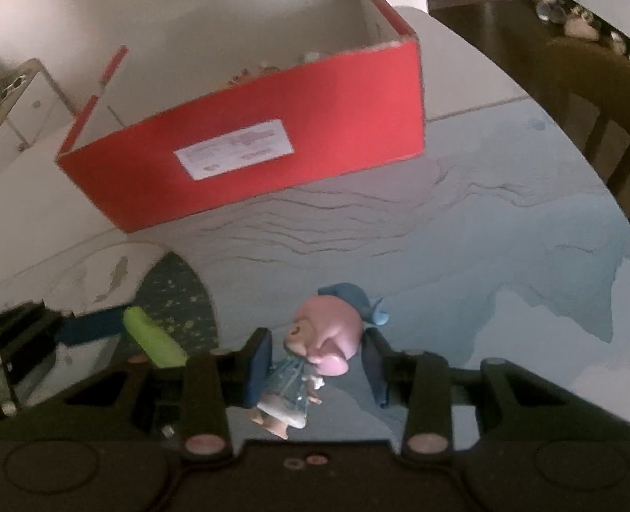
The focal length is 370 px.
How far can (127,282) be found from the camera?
29.4cm

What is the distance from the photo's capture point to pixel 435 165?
0.278 metres

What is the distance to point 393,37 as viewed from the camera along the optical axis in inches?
9.42

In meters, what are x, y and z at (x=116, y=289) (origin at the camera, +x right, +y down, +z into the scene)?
(-0.172, 0.030, 0.294)

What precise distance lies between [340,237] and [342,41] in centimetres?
26.2

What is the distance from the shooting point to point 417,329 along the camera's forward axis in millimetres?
217

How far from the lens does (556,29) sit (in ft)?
5.131

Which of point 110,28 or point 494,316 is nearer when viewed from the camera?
point 494,316

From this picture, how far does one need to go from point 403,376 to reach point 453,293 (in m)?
0.140

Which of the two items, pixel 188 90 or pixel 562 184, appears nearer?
pixel 562 184

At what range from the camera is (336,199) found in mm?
284

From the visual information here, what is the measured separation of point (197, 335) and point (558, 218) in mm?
269

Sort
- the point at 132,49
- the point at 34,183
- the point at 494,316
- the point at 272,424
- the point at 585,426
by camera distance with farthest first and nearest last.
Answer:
the point at 34,183
the point at 132,49
the point at 494,316
the point at 272,424
the point at 585,426

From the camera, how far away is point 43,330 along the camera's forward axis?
0.556 feet

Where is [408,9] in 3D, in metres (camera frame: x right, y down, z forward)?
(0.132, -0.346, 0.437)

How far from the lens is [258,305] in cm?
25.3

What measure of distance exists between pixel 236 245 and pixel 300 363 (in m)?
0.167

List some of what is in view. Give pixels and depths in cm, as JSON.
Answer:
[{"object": "pink doll", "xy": [320, 333], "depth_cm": 13.4}]
